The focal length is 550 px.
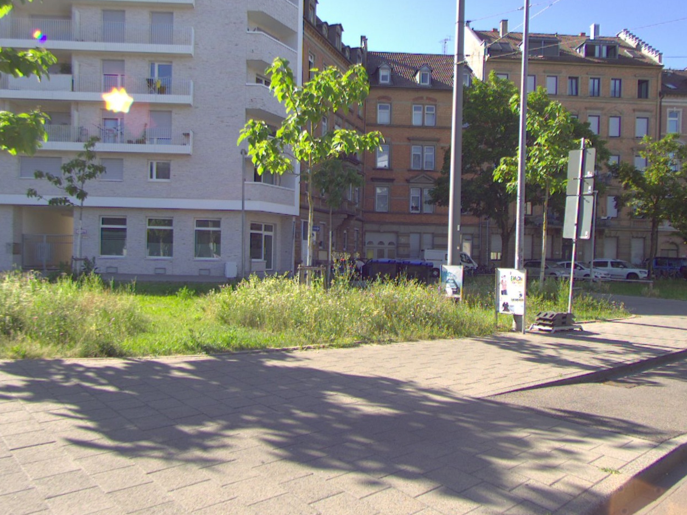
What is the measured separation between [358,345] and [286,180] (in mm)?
27394

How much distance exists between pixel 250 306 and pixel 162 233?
28.1 metres

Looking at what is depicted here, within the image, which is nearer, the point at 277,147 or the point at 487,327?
the point at 487,327

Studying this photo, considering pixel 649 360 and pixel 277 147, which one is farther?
pixel 277 147

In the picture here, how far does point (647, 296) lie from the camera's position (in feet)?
73.9

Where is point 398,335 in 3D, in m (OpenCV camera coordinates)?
(0.92, 1.27, 9.32)

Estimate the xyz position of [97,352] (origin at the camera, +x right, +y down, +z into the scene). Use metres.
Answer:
(-3.10, 1.15, 6.72)

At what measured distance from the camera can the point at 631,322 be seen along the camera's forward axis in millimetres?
13552

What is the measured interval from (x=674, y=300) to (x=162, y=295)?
18742 mm

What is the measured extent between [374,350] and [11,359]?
466 centimetres

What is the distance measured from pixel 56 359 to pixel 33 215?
3183 centimetres

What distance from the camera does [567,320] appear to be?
38.5 feet

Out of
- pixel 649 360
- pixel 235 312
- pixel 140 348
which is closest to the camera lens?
pixel 140 348

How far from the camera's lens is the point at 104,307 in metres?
9.04

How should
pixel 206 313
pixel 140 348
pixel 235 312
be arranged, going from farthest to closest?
pixel 206 313
pixel 235 312
pixel 140 348

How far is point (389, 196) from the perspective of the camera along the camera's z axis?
156 ft

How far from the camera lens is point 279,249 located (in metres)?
35.3

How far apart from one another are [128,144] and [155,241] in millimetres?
7095

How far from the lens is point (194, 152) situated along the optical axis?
103 ft

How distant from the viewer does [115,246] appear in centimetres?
3173

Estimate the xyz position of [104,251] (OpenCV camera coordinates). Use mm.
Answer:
(-14116, -340, 31515)

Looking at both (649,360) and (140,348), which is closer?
(140,348)

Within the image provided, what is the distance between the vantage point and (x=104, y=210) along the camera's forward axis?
103ft
